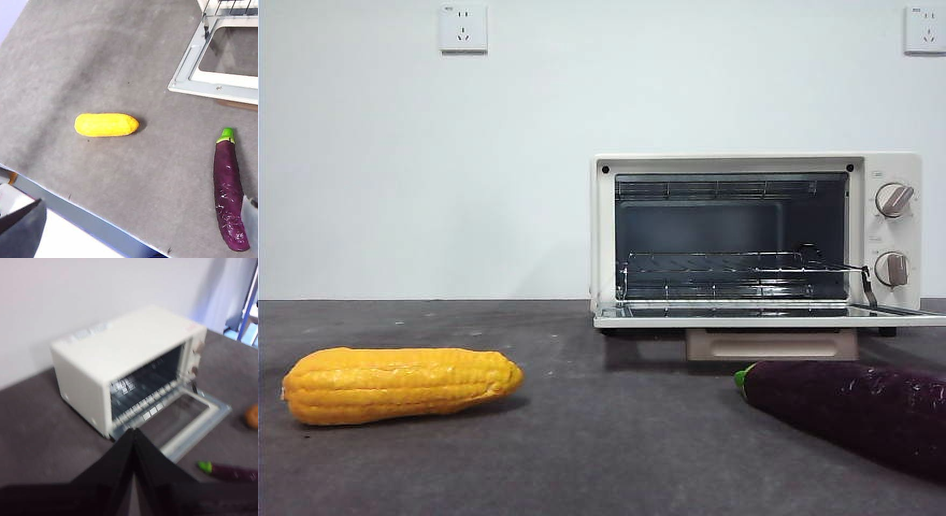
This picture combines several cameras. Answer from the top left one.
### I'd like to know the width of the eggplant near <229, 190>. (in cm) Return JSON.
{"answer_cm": 3.5}

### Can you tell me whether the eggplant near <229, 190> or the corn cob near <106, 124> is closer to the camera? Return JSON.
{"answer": "eggplant"}

